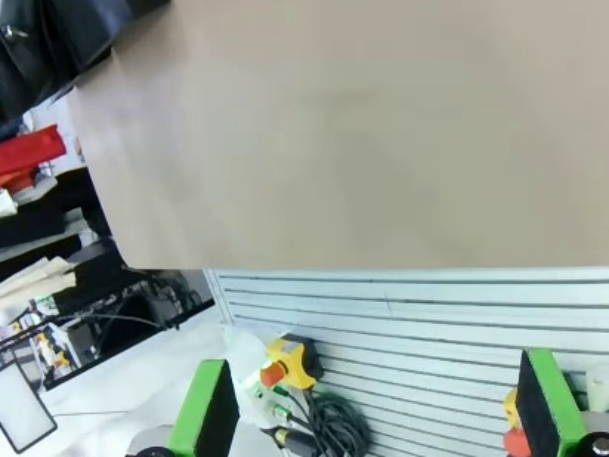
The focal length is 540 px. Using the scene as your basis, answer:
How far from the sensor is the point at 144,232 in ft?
3.143

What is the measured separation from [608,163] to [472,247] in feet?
0.480

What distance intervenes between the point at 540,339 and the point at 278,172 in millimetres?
364

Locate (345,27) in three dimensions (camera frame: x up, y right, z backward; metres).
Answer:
(0.178, 0.033, -0.454)

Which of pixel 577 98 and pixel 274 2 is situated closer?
pixel 577 98

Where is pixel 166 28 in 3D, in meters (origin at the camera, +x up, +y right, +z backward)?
(0.261, -0.188, -0.667)

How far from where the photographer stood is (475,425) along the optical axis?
28.59 inches

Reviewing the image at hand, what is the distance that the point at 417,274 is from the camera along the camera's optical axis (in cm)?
69.7

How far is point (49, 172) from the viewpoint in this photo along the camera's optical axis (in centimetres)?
200.8

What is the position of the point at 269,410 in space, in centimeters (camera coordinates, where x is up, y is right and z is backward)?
(-35.9, -7.4, -102.6)

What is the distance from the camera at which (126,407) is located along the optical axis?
1140mm

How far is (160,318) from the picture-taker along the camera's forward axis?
3.811m

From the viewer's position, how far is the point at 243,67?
578mm

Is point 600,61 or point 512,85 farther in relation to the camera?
point 512,85

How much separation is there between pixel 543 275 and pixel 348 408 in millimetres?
510

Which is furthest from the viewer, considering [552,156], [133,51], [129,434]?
[129,434]

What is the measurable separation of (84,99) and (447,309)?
0.761 metres

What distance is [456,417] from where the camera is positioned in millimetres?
753

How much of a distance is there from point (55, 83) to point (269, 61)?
44.8cm

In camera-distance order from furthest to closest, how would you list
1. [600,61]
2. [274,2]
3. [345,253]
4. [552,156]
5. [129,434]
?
[129,434] → [345,253] → [274,2] → [552,156] → [600,61]

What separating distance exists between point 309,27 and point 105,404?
3.306ft

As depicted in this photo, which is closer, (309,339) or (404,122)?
(404,122)

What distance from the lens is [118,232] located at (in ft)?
3.495
